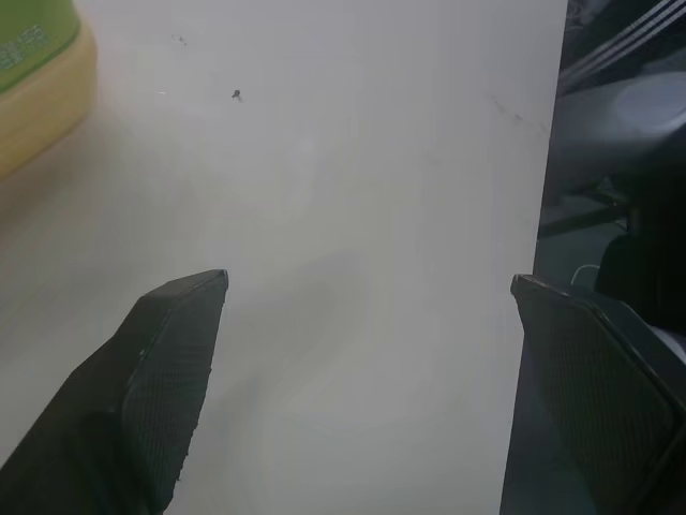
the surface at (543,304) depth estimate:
85 millimetres
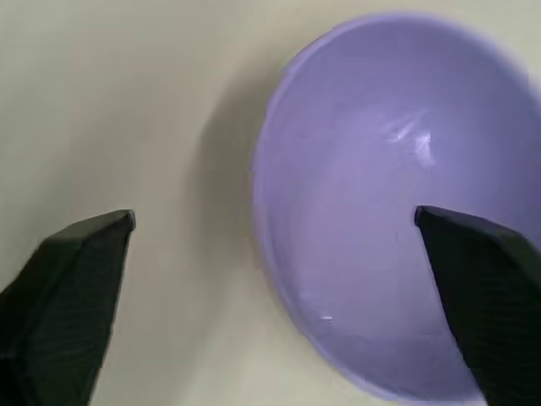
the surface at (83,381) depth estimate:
73 millimetres
